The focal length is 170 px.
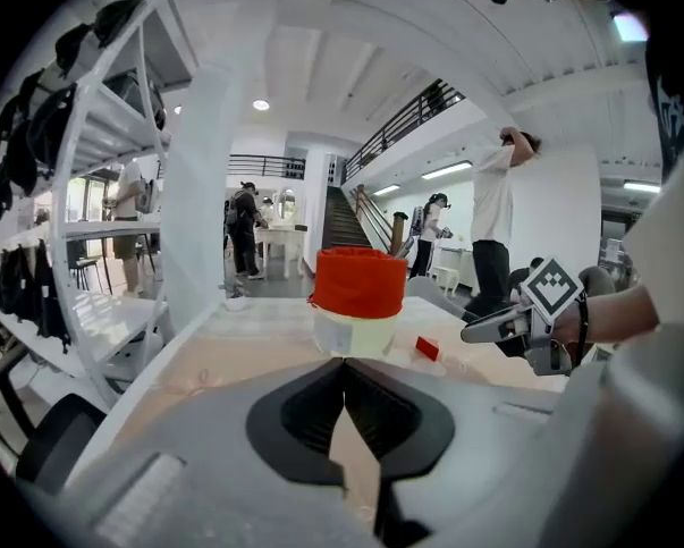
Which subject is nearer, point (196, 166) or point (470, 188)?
point (196, 166)

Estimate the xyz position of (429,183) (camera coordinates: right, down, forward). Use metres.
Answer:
(2.055, -2.147, 3.511)

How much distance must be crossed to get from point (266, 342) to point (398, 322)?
351 millimetres

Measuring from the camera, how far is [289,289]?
2197 mm

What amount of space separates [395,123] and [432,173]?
1542 mm

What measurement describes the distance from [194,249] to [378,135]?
530.5 centimetres

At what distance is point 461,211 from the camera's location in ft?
9.411

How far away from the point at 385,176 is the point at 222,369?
490.4cm

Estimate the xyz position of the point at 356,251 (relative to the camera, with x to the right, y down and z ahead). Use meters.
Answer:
(0.036, -0.056, 0.418)

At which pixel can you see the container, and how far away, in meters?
(361,285), 0.262 meters

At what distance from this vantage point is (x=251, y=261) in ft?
8.173

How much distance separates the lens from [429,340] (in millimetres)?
331

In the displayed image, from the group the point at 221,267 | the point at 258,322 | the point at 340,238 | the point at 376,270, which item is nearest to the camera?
the point at 376,270

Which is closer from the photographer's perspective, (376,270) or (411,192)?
(376,270)

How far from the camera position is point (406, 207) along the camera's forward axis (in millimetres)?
4199

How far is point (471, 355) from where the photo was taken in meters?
0.311

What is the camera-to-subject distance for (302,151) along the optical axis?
502.2 cm

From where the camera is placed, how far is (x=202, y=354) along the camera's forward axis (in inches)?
9.69
